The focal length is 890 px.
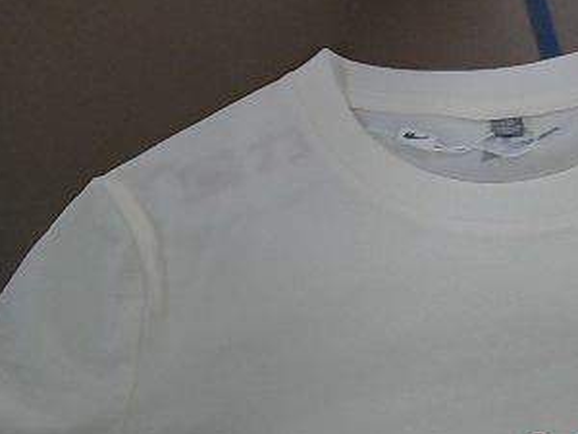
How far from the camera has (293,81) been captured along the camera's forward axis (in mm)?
449

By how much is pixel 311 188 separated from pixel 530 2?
0.147m

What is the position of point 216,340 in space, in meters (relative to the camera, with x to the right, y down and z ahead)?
(-0.033, 0.057, 0.408)

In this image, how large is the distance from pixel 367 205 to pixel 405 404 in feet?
0.311

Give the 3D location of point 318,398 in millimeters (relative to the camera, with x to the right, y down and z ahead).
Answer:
(13, 80, 393)

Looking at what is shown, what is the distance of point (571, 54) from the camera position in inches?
17.27

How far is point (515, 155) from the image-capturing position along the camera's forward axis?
1.385 feet

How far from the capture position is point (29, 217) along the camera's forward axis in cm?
44.5

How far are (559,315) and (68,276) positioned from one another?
22.8 cm

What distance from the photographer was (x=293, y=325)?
407mm

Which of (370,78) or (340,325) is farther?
(370,78)

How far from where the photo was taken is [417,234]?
415 millimetres

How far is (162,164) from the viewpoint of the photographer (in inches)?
17.49

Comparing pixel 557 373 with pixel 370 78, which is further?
pixel 370 78

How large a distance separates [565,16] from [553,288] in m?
0.141

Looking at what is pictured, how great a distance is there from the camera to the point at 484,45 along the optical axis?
447 mm

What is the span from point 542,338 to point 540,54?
0.142 meters

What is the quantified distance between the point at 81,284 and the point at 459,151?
0.626 ft

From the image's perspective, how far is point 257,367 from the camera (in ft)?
1.317

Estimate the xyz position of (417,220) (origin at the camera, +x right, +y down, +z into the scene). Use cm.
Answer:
(6.0, 0.2, 41.8)
